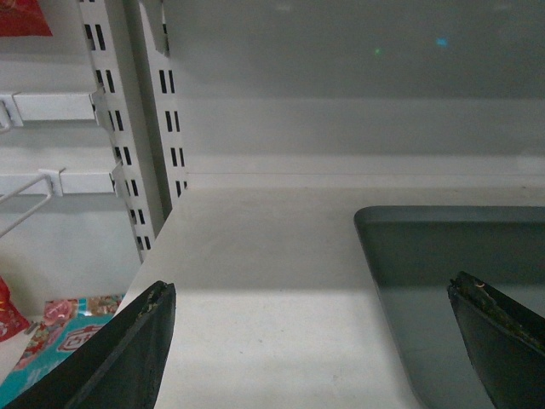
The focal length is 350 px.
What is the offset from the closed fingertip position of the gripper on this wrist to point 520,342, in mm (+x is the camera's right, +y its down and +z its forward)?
(44, 6, -26)

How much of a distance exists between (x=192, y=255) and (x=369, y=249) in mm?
182

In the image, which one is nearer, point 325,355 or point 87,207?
point 325,355

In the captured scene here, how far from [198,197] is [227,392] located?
0.939 feet

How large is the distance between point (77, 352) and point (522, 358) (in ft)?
0.310

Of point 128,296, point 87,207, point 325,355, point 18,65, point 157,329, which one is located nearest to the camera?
point 157,329

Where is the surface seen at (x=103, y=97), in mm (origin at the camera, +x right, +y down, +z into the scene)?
(-217, -142, 427)

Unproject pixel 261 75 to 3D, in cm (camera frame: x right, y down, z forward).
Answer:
(-1.9, -16.7, 42.1)

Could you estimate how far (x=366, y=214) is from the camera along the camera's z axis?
393mm

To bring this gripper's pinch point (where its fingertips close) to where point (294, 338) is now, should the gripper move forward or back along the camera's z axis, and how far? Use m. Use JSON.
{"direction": "forward", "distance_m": 0.162}

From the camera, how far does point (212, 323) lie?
0.276 metres

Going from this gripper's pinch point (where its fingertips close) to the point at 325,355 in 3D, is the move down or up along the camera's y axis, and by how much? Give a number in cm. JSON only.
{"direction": "down", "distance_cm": 8.2}

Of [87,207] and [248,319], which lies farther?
[87,207]

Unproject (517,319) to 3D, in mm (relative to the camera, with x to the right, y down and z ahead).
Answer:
(54, 25, 77)

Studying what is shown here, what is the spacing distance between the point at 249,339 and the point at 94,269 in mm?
402

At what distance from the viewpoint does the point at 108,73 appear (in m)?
0.418

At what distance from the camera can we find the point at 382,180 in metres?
0.484

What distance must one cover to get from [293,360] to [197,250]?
6.54 inches

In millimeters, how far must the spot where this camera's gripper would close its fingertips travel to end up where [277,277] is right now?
228

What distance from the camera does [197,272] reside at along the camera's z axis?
332mm

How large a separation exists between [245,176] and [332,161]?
122 millimetres

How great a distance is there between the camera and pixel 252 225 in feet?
1.323

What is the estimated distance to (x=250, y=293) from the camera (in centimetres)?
30.6

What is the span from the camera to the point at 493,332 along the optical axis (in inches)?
3.20

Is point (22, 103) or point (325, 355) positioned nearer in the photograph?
point (325, 355)

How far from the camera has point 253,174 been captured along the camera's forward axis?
48.1 centimetres

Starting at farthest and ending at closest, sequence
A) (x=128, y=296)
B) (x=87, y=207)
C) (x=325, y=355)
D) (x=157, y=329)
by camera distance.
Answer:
(x=87, y=207) → (x=128, y=296) → (x=325, y=355) → (x=157, y=329)
